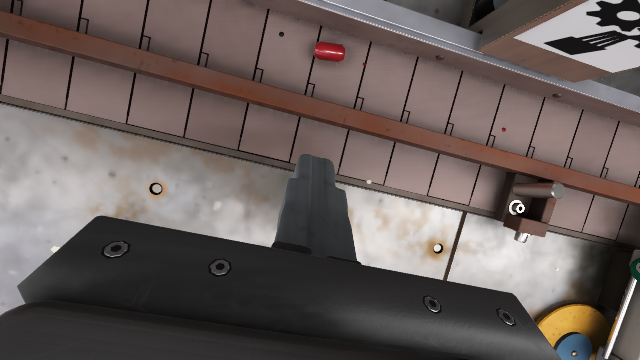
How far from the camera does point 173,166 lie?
0.19 metres

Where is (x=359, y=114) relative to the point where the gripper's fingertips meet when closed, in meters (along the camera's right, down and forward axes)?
(0.031, -0.039, 0.024)

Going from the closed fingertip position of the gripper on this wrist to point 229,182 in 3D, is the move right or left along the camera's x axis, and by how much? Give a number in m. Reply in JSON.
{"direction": "left", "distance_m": 0.063}

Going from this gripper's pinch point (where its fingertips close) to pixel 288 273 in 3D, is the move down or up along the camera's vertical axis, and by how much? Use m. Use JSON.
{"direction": "down", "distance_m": 0.026}

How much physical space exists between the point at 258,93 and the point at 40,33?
12.4 centimetres

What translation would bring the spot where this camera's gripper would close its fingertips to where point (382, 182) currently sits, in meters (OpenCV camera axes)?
(0.053, 0.007, 0.055)

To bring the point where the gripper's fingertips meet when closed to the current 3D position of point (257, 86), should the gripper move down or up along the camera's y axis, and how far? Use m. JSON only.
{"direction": "up", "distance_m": 0.054}

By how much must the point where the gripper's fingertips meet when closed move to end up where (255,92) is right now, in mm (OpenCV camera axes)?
(-37, -50, 14)

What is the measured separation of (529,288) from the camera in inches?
9.28

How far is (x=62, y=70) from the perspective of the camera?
0.567 feet

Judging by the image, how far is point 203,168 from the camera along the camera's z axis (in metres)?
0.19

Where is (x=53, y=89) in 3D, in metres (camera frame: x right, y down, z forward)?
(-0.176, -0.060, 0.174)

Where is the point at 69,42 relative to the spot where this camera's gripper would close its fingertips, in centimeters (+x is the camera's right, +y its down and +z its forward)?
(-14.0, -7.4, -0.1)

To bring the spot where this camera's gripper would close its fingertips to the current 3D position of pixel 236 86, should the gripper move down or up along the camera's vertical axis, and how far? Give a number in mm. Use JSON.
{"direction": "up", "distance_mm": 54}

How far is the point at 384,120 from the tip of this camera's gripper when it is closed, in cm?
6.5

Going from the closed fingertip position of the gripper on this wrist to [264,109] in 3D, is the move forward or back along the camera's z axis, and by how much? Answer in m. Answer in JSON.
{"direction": "forward", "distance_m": 0.038}

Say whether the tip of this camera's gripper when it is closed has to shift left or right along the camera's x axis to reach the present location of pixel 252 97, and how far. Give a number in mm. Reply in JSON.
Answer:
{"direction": "left", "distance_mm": 39}

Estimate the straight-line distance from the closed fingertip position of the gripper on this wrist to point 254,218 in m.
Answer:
0.07
